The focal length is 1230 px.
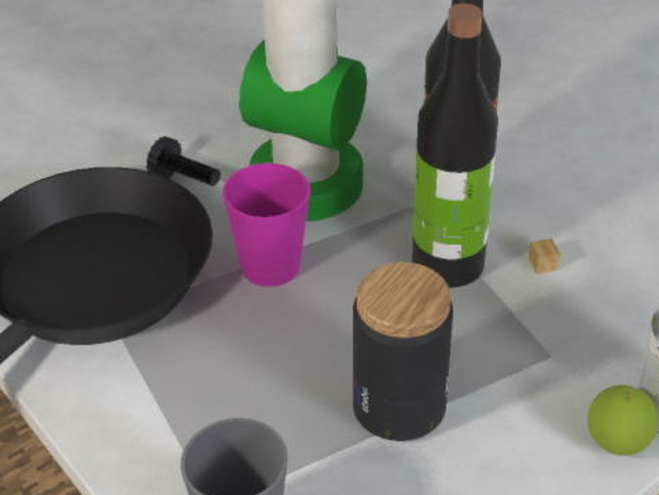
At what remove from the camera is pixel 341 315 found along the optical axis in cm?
121.8

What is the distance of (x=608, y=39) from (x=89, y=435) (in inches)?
34.04

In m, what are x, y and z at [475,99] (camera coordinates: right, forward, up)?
(0.133, 1.109, 0.135)

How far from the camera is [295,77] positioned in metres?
1.224

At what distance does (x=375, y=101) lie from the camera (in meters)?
1.486

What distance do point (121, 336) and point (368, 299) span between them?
288mm

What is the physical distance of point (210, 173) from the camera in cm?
133.6

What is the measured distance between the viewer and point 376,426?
1.090 meters

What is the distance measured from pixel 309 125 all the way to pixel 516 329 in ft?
0.955

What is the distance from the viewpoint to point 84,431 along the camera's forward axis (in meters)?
1.119

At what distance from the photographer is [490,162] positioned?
115.7 cm

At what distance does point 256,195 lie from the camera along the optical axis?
125.0 centimetres

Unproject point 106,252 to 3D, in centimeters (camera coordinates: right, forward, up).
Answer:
(-22.9, 128.6, -0.5)

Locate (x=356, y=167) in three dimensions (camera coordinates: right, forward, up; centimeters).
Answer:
(2.9, 133.6, 8.7)

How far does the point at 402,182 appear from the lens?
4.499ft
